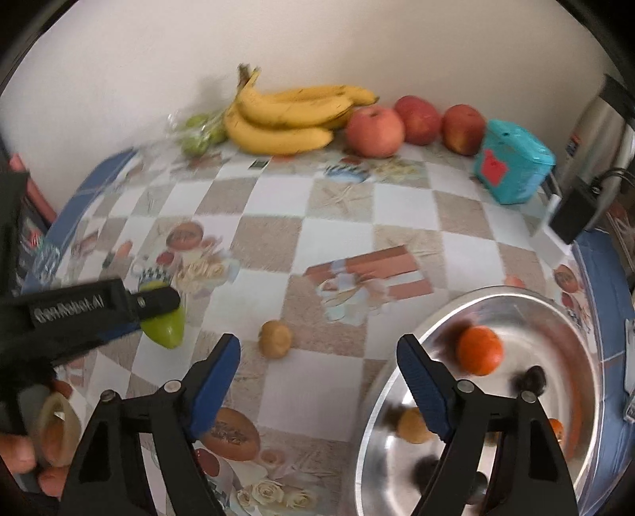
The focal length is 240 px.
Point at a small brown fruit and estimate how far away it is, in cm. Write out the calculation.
Position in the image: (276, 339)
Endpoints: (258, 336), (292, 343)
Size in the image = sqrt((292 - 258)**2 + (343 - 336)**2) = 35 px
True size ~ 2.4 cm
Distance from the camera = focal length * true size / size in the image = 240 * 2.4 / 35 = 16.5 cm
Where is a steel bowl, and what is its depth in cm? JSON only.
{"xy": [449, 314], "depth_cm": 13.8}
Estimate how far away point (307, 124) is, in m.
0.263
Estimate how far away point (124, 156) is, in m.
0.416
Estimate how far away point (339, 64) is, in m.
0.277
